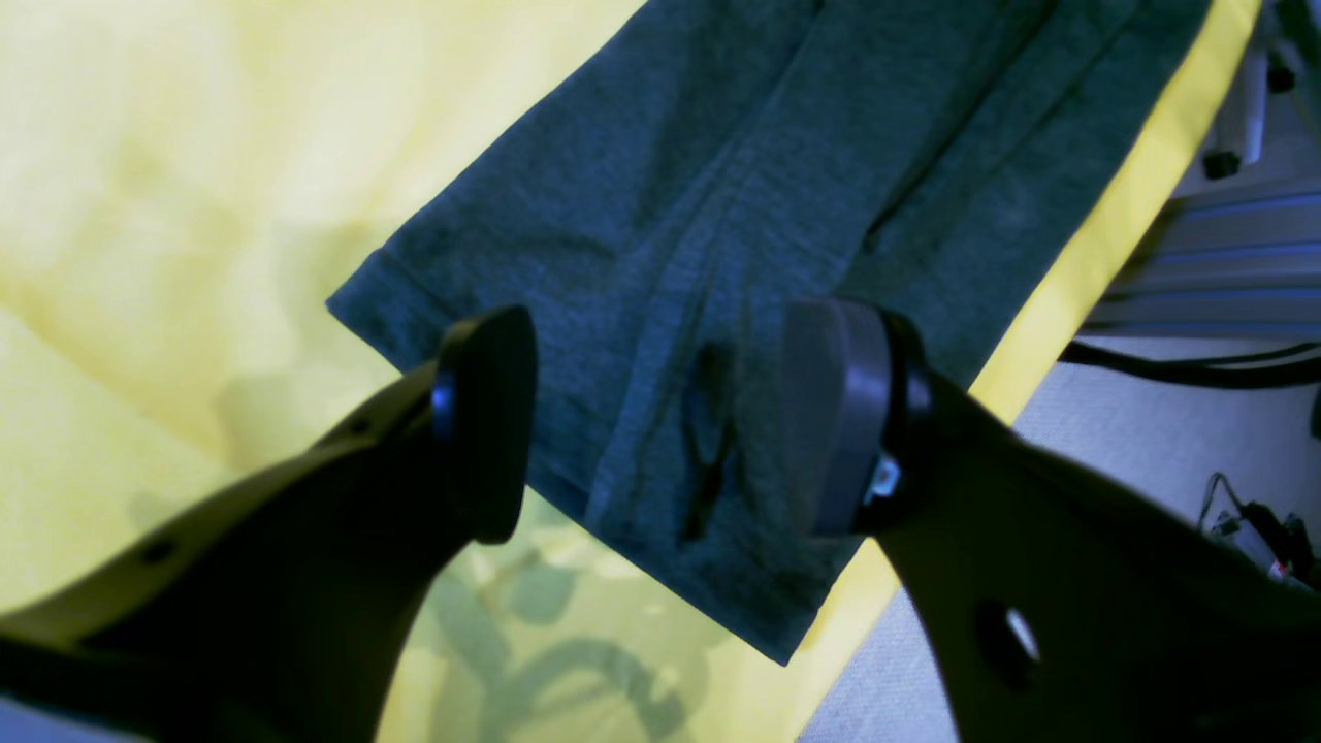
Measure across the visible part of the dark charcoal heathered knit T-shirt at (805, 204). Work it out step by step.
True span ≈ 17.9 cm
Edge pixels: (590, 59), (1000, 337)
Span in the image = √((1000 - 590)² + (337 - 59)²) = 495 px
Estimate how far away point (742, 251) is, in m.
0.173
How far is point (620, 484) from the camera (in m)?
0.176
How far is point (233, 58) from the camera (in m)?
0.157
